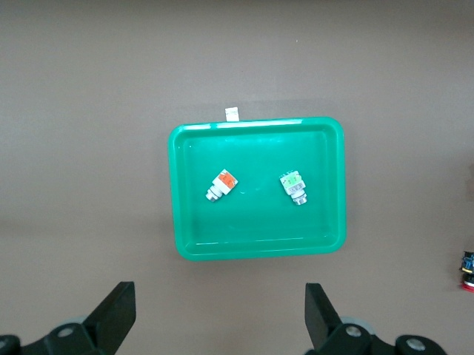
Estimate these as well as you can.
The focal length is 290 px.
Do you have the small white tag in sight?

yes

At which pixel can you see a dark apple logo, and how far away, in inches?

not in the image

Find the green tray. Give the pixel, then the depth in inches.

(x=182, y=222), 21.9 inches

